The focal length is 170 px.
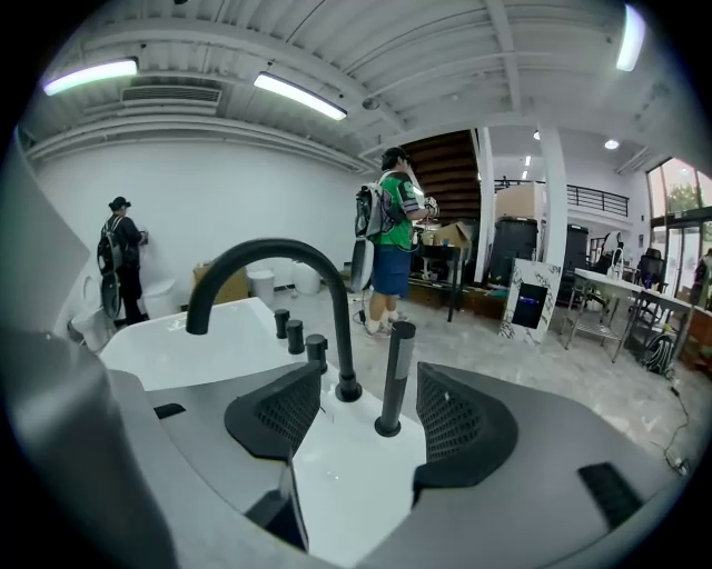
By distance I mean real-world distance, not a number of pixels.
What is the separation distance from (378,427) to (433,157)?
372.6 centimetres

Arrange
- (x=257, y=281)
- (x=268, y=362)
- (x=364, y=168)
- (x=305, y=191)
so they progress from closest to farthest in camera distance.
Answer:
(x=268, y=362) < (x=257, y=281) < (x=305, y=191) < (x=364, y=168)

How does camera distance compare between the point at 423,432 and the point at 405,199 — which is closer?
the point at 423,432

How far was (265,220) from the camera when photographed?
250.0 cm

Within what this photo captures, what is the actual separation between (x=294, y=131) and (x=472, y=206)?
3882 mm

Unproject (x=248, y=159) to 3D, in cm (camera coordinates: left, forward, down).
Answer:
(183.5, 204.4, -197.6)

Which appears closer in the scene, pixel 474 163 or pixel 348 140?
pixel 474 163

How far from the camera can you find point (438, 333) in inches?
62.52

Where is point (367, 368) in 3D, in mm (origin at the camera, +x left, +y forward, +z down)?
(-39, 1125, 627)

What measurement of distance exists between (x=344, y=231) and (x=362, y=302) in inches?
83.13

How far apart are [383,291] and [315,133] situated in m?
3.189

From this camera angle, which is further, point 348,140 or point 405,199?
point 348,140

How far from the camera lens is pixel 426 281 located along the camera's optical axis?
2238 mm

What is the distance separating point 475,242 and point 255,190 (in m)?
3.674

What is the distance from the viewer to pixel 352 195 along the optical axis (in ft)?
12.358

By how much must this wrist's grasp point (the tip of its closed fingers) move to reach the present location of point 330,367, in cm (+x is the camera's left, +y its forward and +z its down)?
(6.7, 26.0, 15.0)

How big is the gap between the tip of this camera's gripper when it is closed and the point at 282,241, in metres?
0.148

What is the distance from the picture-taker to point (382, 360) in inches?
47.76

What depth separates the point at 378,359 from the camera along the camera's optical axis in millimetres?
1223

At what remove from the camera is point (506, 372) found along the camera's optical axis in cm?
96.0

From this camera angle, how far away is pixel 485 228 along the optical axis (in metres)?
1.963

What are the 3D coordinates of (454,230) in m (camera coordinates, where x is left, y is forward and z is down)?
(-1.200, 1.976, -0.664)

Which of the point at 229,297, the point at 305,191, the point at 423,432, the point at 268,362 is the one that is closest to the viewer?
the point at 423,432

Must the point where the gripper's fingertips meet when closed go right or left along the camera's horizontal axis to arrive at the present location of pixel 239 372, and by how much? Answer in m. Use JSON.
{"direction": "left", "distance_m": 0.303}

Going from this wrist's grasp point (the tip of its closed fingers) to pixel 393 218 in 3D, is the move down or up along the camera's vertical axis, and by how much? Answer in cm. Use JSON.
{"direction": "up", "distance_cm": 51.6}

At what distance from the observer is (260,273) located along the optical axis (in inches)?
87.44

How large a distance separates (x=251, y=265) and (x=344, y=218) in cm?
228.0
